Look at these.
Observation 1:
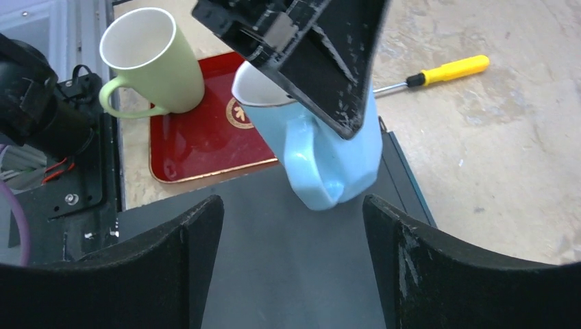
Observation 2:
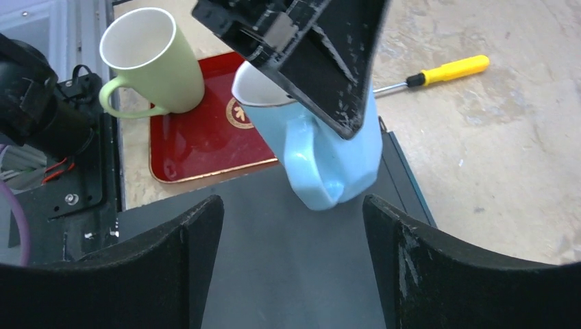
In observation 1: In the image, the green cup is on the left.
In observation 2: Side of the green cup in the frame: left.
